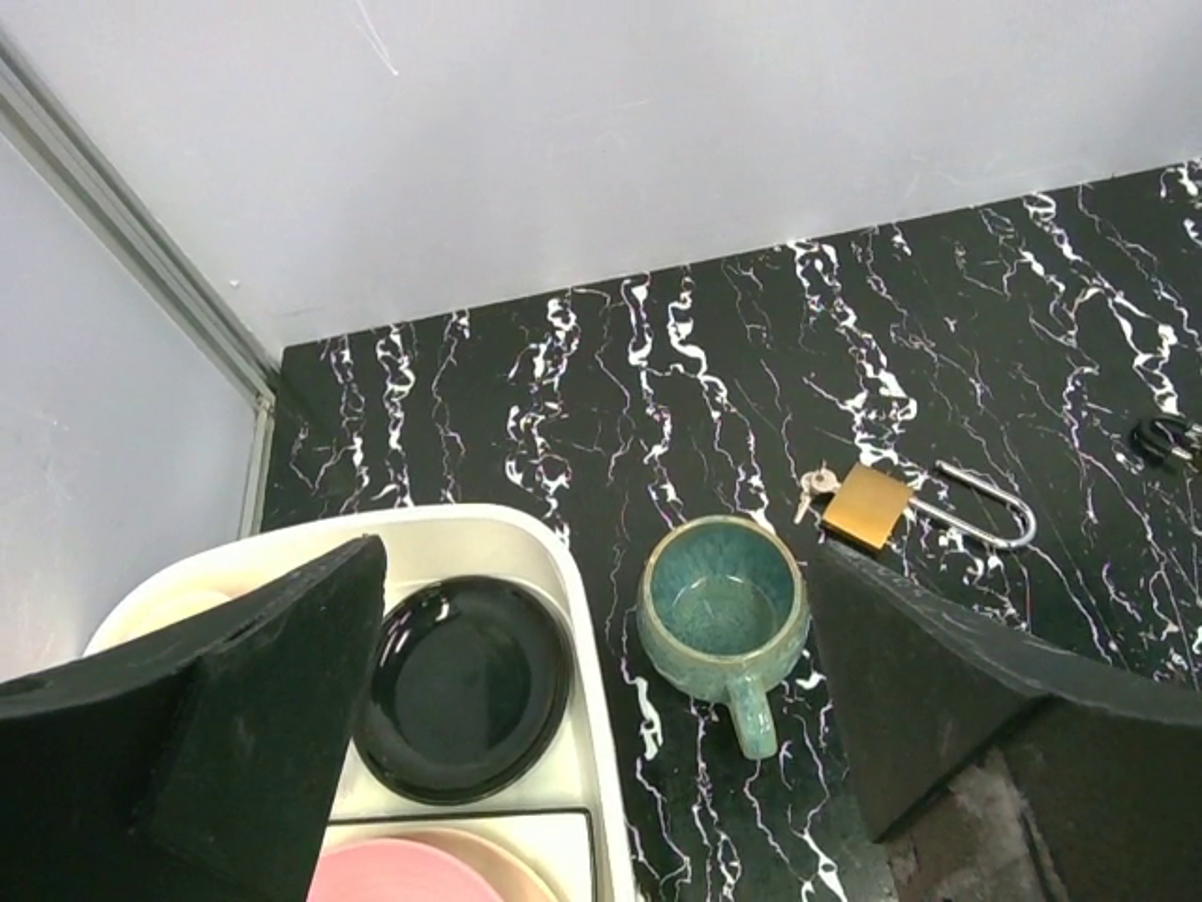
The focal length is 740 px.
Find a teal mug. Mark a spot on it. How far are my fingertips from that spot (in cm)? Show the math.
Where the fingertips would meet: at (594, 553), depth ≈ 14.9 cm
Teal mug: at (724, 611), depth ≈ 49.7 cm
Ahead = object depth - fingertip depth = 49.7 - 14.9 = 34.8 cm
Right of the fingertips ≈ 8.3 cm
Down from the fingertips ≈ 8.5 cm
Distance = √(ahead² + right² + down²) = √(34.8² + 8.3² + 8.5²) = 36.8 cm
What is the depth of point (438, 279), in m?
0.665
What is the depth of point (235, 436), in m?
0.655
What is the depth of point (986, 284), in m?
0.628
